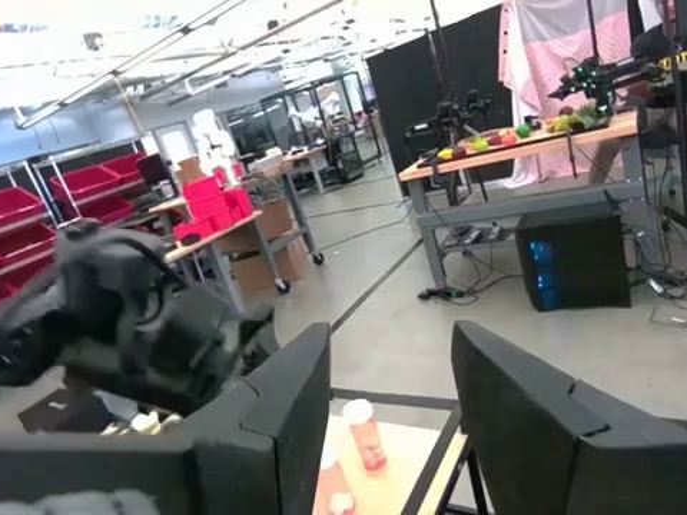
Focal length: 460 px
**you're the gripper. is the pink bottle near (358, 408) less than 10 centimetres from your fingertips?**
No.

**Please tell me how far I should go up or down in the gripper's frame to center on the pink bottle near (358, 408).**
Down: 20.8 centimetres.

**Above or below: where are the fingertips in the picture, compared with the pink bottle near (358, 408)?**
Above.

